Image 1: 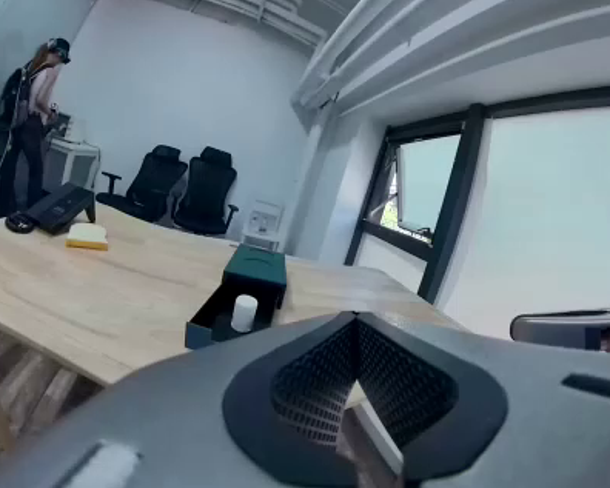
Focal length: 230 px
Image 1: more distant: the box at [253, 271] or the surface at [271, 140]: The surface at [271, 140].
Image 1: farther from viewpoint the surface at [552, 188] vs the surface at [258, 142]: The surface at [258, 142].
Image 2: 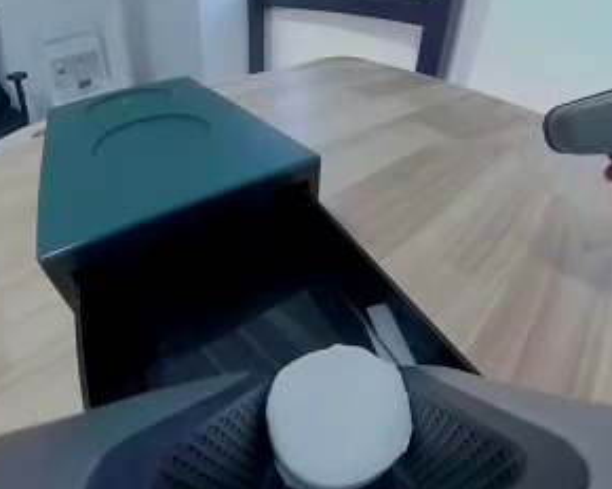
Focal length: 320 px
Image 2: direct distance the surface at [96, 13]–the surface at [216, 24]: 1.16 meters.
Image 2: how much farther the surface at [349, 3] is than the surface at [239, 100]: 0.49 meters.
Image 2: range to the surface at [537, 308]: 0.18 meters.
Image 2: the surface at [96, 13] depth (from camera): 1.59 meters.
